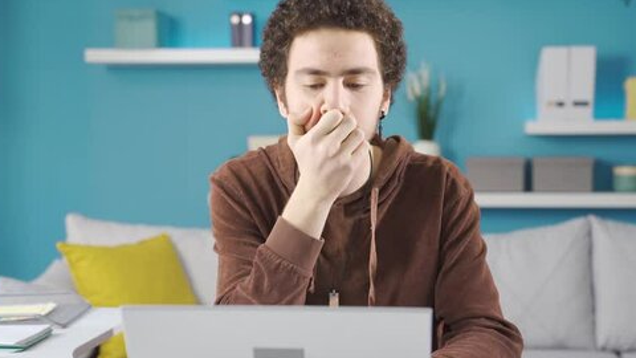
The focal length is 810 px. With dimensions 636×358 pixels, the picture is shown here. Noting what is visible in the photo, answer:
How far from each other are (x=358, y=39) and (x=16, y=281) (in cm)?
160

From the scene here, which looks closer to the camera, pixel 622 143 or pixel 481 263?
pixel 481 263

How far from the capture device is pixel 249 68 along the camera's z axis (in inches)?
139

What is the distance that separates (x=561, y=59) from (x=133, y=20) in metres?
1.75

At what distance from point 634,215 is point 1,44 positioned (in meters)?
2.82

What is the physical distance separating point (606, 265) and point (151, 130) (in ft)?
6.50

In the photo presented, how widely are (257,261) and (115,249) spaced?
5.50 feet

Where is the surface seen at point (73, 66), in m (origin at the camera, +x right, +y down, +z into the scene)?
(-1.07, -0.49, 3.59)

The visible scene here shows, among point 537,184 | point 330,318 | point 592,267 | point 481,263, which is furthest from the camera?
point 537,184

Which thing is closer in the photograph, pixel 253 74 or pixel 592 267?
pixel 592 267

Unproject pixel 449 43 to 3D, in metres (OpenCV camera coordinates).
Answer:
(0.56, -0.58, 3.44)

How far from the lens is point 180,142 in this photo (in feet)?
11.7

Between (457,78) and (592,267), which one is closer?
(592,267)

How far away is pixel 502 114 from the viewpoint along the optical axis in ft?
11.2

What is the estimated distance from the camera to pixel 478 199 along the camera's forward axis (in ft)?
10.6

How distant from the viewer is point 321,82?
1.27m

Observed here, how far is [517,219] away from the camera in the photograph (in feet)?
11.3

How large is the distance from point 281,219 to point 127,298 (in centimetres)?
160

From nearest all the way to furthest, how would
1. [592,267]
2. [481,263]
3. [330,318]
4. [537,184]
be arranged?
[330,318] < [481,263] < [592,267] < [537,184]

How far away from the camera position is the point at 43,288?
8.30 ft

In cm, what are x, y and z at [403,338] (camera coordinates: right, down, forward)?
(8, 15, 76)

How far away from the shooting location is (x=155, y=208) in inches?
142

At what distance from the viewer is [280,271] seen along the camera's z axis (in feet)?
3.65
